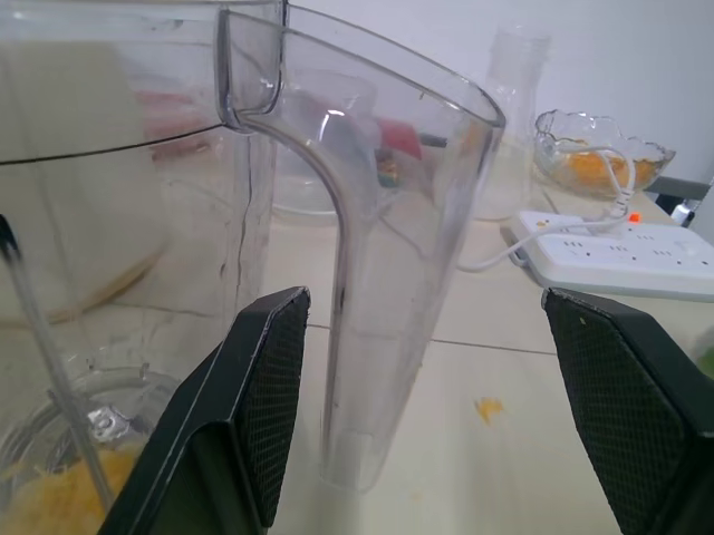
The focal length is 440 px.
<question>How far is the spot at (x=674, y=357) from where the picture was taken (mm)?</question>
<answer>65 mm.</answer>
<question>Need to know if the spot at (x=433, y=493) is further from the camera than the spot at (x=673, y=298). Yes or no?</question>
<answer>No.</answer>
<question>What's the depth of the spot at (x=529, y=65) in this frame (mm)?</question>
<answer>377 mm.</answer>
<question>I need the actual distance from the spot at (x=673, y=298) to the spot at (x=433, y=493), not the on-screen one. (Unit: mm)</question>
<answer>291 mm.</answer>
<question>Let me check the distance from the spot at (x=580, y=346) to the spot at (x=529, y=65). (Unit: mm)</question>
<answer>365 mm.</answer>
